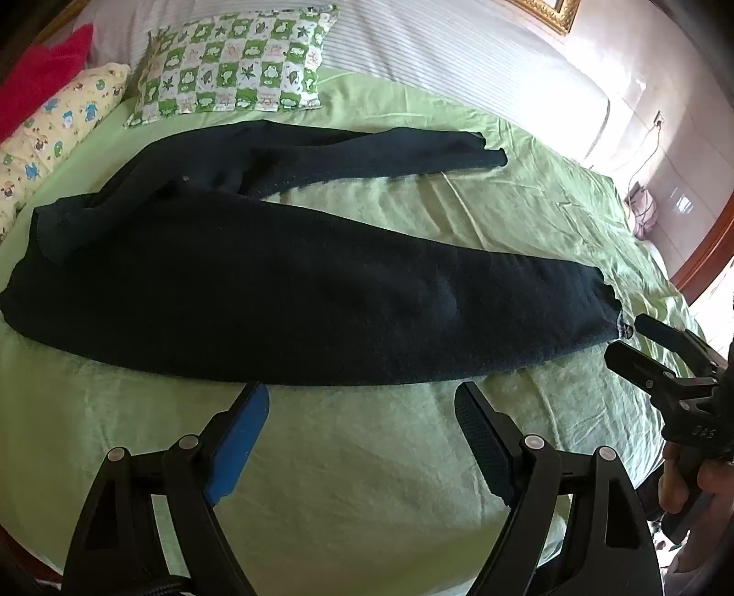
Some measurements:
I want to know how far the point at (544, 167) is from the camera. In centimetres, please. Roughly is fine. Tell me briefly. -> Seen from the camera, the point at (544, 167) lies at a depth of 46 centimetres.
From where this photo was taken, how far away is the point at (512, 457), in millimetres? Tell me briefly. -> The point at (512, 457) has a depth from the camera of 65 millimetres.
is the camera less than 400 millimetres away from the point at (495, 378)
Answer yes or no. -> Yes.
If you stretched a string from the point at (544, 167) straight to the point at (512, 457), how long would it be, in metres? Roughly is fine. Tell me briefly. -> Measured point to point, the point at (544, 167) and the point at (512, 457) are 0.63 metres apart.
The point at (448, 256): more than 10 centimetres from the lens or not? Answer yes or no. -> Yes.
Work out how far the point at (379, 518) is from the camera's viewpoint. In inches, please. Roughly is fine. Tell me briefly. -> The point at (379, 518) lies at roughly 5 inches from the camera.
